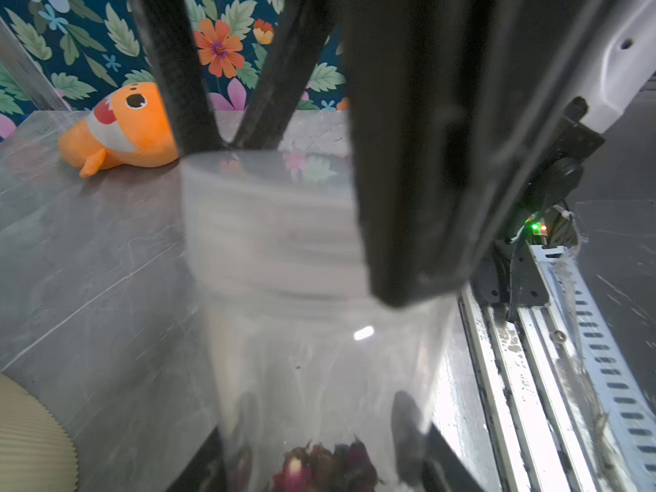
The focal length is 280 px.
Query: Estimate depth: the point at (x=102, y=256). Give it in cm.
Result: Depth: 34.4 centimetres.
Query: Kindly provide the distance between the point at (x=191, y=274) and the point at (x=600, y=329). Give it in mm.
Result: Around 448 millimetres.
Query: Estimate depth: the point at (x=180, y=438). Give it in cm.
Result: Looks like 23.5 centimetres.
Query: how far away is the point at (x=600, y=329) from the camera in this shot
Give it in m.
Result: Approximately 0.276 metres.
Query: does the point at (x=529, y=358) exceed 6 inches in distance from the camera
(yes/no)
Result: yes
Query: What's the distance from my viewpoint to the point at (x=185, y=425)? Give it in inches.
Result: It's 9.5 inches away.
